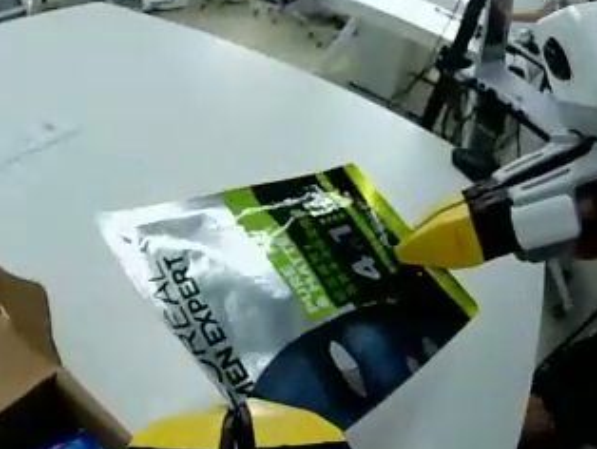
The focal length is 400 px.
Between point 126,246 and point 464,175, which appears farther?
point 464,175

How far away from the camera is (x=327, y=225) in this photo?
0.652 feet

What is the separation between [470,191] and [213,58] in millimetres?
610

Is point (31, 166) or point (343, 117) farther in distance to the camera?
point (343, 117)

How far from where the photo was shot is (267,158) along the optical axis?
0.470 metres

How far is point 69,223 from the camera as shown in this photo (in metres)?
0.318

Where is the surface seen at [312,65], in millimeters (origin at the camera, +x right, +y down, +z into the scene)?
(150, -1289, 3131)

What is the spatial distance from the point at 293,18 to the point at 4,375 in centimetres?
482.8

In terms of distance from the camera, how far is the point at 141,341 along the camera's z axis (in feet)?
0.851

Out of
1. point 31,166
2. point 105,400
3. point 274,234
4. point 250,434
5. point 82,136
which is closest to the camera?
point 250,434

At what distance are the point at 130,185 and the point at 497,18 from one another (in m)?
0.784

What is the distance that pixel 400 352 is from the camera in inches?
6.64

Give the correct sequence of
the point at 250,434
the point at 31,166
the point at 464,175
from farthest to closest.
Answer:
the point at 464,175 > the point at 31,166 > the point at 250,434

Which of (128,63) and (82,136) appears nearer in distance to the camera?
(82,136)

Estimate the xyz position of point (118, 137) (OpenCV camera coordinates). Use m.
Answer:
(-0.206, -0.103, 0.430)

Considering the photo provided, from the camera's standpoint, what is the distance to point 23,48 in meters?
0.585

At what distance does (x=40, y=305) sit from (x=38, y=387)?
0.037 metres

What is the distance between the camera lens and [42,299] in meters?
0.143

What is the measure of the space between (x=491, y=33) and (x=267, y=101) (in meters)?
0.504

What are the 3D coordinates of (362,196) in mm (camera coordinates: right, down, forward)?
(36, -15, 222)

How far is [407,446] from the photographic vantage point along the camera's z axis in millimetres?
254

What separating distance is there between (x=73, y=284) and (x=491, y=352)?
0.373 m

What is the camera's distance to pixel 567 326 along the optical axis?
165.3cm
